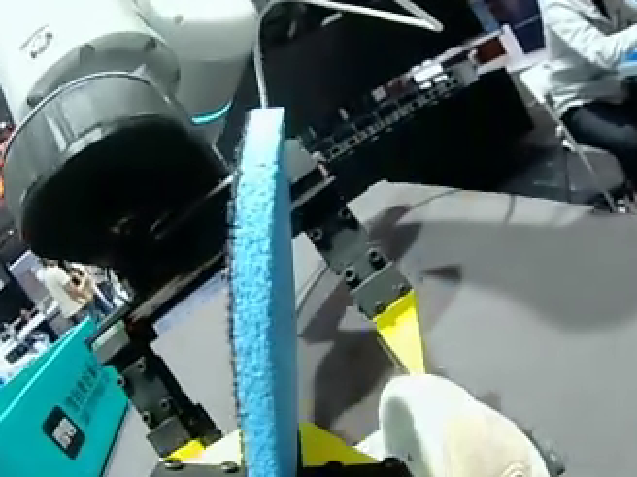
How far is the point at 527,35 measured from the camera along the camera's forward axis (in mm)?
4645

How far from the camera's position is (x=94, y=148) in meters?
0.099

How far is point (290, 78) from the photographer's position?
2.211 meters

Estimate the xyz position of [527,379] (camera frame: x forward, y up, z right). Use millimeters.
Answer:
(220, -84, 131)

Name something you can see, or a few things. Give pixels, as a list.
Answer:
- insole (263,297)

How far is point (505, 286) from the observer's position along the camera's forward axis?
0.321 metres

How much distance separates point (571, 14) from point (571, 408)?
4.227ft

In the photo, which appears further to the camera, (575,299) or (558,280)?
(558,280)

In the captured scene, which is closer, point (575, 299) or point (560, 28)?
point (575, 299)

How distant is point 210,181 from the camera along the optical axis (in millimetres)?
159

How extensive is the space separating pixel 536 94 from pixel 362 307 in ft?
5.314

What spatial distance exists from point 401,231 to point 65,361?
506 mm

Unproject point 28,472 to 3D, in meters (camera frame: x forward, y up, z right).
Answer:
(0.280, -0.225, -0.287)

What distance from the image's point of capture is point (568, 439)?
16.4cm

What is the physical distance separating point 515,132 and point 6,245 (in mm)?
6103

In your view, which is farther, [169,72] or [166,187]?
[169,72]

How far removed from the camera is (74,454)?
0.364 m

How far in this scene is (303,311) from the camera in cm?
52.0
